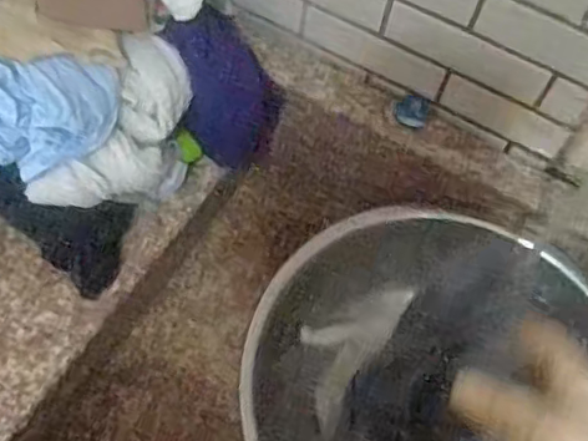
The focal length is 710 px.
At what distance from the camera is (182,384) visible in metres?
0.736

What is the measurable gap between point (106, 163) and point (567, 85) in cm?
39.6

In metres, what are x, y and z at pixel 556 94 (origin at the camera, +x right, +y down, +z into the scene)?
(0.220, -0.107, 0.606)

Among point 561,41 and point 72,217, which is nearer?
point 561,41

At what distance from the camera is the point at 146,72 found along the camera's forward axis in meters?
0.628

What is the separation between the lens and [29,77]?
0.555 metres

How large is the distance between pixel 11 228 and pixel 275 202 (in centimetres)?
30.2

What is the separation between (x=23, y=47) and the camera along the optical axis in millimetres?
556

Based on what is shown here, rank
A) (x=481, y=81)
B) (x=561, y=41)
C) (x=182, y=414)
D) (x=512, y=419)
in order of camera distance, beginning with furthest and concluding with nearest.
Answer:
(x=182, y=414) → (x=481, y=81) → (x=561, y=41) → (x=512, y=419)

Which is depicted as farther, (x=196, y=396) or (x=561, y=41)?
(x=196, y=396)

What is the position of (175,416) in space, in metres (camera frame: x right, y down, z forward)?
(-0.119, 0.194, 0.721)

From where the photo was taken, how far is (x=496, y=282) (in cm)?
73.6

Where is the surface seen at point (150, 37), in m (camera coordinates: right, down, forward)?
(-0.129, -0.164, 0.627)

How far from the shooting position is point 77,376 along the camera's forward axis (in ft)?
2.316

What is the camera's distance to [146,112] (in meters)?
0.636

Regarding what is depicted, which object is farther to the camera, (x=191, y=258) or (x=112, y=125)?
(x=191, y=258)

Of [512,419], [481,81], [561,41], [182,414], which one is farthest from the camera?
[182,414]

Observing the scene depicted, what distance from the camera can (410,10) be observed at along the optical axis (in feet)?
2.037

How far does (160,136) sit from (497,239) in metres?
0.354

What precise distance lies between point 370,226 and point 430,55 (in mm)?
175

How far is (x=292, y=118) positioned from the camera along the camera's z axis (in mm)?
803

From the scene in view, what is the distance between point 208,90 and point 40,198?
0.634 ft

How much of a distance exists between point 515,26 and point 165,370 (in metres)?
0.467
